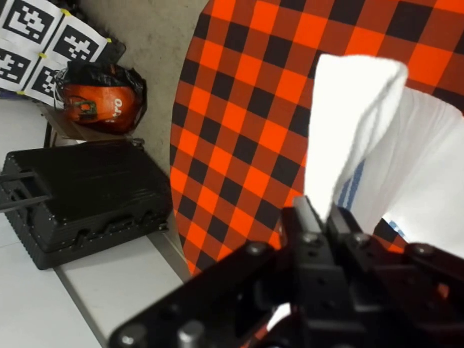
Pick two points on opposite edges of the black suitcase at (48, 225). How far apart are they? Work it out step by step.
Physical size: about 46.6 cm
Edge pixels: (39, 149), (53, 266)
Size in pixels = sqrt((53 - 39)^2 + (266 - 149)^2) = 118 px
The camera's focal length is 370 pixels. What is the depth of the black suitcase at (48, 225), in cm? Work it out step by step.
Depth = focal length * physical size / size in pixels = 370 * 46.6 / 118 = 146.1 cm
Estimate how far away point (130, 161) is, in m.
1.707
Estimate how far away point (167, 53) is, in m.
1.700
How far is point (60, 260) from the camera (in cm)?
142.1
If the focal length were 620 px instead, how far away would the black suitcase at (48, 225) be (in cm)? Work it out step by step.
Depth = focal length * physical size / size in pixels = 620 * 46.6 / 118 = 244.8 cm
